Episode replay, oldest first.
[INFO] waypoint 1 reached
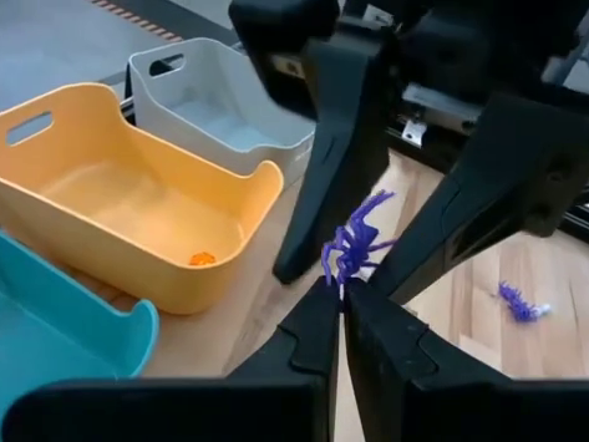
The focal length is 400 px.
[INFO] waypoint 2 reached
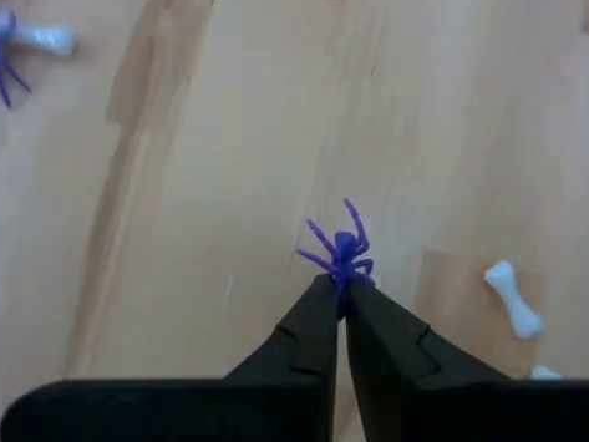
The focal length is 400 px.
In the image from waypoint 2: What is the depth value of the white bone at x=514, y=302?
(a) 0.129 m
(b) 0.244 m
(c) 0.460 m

(a) 0.129 m

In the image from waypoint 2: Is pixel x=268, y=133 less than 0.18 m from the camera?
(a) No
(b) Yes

(b) Yes

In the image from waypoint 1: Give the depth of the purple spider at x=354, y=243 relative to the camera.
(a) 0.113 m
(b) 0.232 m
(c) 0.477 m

(a) 0.113 m

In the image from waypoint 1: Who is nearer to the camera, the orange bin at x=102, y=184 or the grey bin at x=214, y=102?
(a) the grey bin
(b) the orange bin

(b) the orange bin

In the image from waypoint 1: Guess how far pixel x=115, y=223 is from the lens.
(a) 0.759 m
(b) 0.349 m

(b) 0.349 m

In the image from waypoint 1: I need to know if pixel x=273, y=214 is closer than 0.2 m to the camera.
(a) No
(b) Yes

(a) No

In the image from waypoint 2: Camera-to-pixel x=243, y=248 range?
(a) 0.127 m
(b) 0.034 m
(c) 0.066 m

(a) 0.127 m

